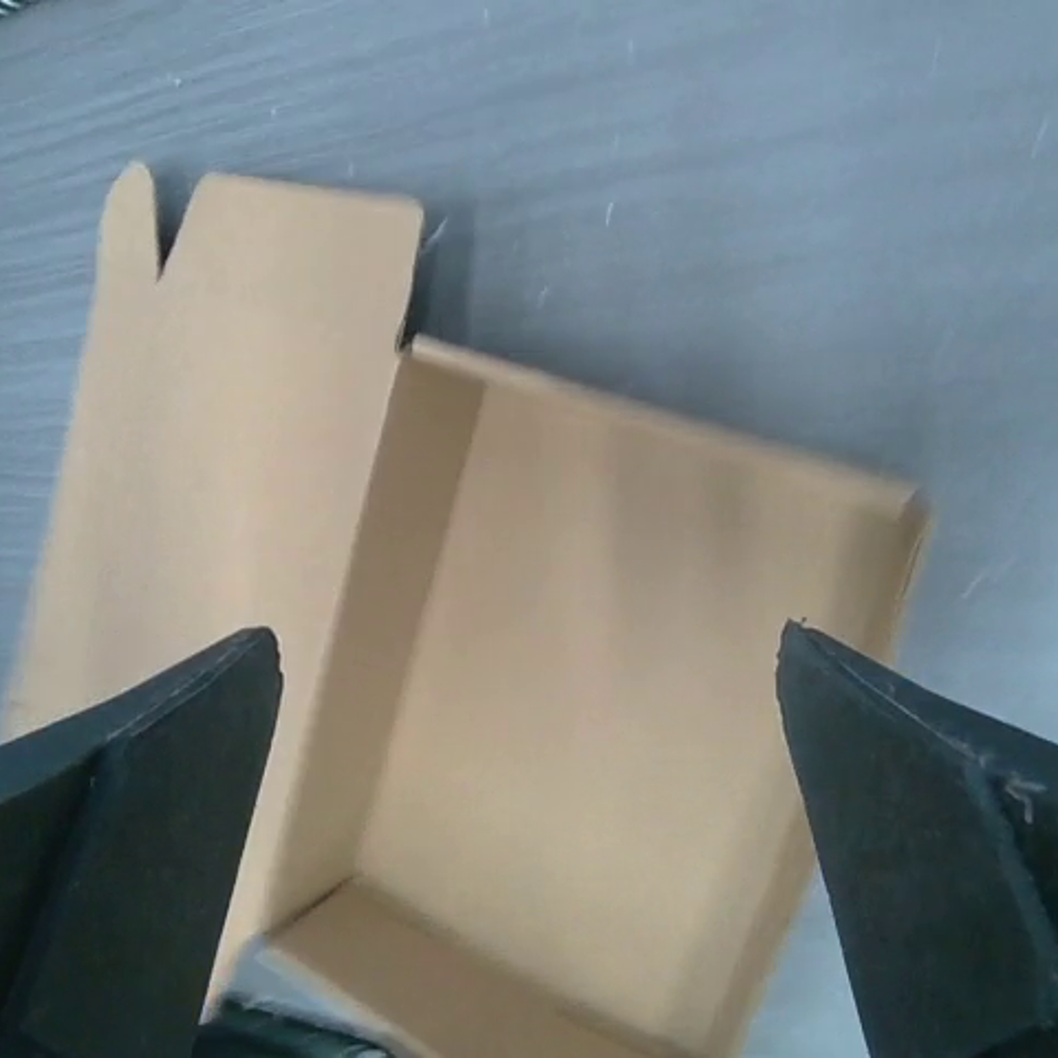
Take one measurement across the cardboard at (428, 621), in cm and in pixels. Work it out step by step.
Physical size: about 26.5 cm
Opposite edges: (304, 967), (520, 368)
Apparent size = sqrt((520 - 304)^2 + (967 - 368)^2) = 637 px
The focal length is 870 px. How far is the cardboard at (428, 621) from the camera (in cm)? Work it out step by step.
Depth = focal length * physical size / apparent size = 870 * 26.5 / 637 = 36.2 cm
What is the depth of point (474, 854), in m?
0.388
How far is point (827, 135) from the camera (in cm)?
31.5
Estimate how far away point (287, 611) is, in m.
0.364
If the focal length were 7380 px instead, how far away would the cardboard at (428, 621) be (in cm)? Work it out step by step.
Depth = focal length * physical size / apparent size = 7380 * 26.5 / 637 = 307.0 cm
